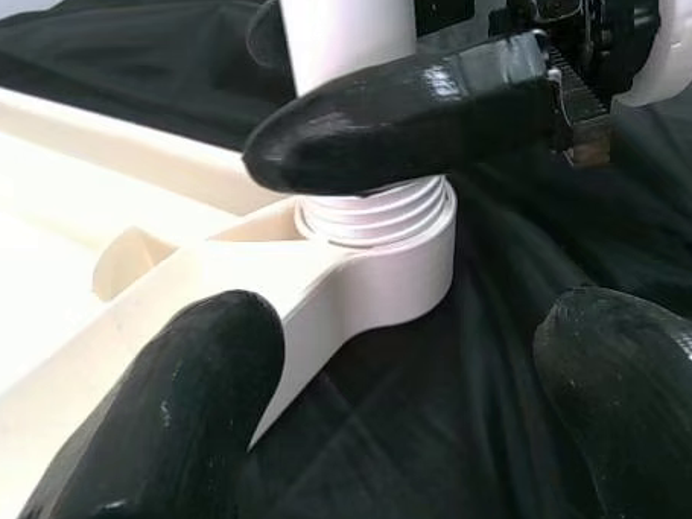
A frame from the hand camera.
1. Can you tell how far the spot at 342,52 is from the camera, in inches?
Estimated at 6.4 inches.
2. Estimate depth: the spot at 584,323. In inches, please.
Maybe 3.4 inches.
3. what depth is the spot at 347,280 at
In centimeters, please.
20.0 centimeters.
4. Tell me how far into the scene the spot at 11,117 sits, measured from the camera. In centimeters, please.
32.7 centimeters or so.
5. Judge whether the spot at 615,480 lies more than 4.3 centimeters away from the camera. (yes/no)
Yes.
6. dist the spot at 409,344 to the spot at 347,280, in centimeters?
I get 3.3 centimeters.
